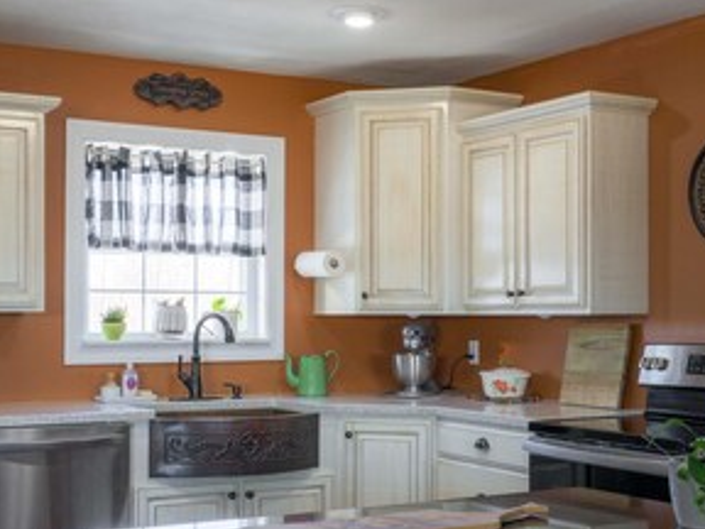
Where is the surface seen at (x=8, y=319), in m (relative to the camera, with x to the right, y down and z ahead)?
(-1.45, 0.23, 4.78)

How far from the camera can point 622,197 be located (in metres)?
4.55

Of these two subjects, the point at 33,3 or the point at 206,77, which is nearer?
the point at 33,3

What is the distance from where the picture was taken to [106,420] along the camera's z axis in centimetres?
432

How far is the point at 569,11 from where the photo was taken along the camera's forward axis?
4419 mm

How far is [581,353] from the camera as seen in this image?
482cm

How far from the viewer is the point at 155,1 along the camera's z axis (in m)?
4.26

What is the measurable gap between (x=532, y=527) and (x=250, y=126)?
3544 mm

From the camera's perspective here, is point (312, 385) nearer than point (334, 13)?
No

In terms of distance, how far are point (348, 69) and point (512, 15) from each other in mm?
1127

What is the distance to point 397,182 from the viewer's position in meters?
5.16

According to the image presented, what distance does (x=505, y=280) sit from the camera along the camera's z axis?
16.0ft

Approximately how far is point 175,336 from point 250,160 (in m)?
0.92

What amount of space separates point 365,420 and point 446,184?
1.12 metres

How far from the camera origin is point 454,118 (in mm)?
5127

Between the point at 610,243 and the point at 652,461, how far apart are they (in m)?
1.22

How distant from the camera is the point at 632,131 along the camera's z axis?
459cm

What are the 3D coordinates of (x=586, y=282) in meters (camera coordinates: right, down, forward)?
(0.92, 0.07, 4.48)

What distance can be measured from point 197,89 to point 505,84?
1456 mm

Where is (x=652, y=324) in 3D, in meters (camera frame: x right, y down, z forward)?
(1.21, 0.24, 4.58)
